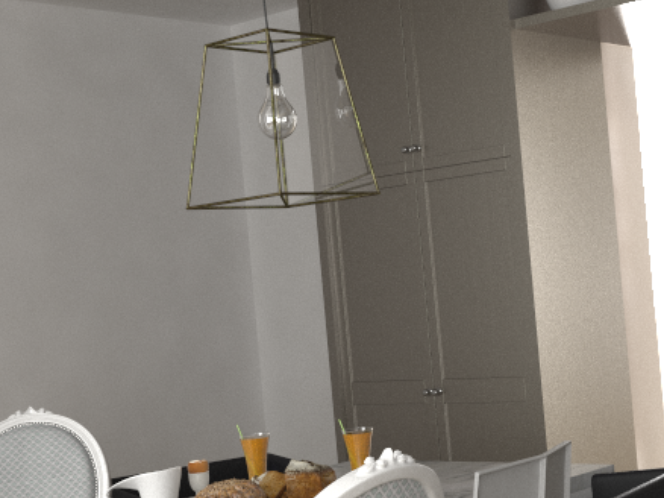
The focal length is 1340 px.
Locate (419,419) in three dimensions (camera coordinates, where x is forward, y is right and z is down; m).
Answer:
(5.16, 0.34, 0.66)

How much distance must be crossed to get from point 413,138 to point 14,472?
219cm

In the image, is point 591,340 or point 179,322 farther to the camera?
point 179,322

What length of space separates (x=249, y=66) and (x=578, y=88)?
2002 mm

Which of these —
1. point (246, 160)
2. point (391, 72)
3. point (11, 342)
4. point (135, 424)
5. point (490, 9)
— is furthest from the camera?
point (246, 160)

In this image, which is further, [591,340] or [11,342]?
[11,342]

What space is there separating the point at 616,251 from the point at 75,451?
7.92 feet

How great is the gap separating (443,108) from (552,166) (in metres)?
0.47

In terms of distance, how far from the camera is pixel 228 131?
653 cm

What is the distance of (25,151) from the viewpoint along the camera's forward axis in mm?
5754

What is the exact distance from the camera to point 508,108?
15.6ft

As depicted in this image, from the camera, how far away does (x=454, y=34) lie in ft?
16.3

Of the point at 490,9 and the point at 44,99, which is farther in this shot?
the point at 44,99

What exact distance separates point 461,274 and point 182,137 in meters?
1.88

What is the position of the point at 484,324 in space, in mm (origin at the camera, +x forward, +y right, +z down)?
(4918, 560, 276)

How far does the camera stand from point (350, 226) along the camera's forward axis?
5378mm

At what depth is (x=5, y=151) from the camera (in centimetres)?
569

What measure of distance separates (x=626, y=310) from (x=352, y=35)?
1531 millimetres

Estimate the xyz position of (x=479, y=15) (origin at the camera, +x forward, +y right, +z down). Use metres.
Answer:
(4.88, 0.54, -0.85)

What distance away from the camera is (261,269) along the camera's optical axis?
21.4 ft

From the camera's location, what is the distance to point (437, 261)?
507cm

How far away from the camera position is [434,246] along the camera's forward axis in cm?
508

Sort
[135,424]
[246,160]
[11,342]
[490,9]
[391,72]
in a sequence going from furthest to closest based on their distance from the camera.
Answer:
1. [246,160]
2. [135,424]
3. [11,342]
4. [391,72]
5. [490,9]
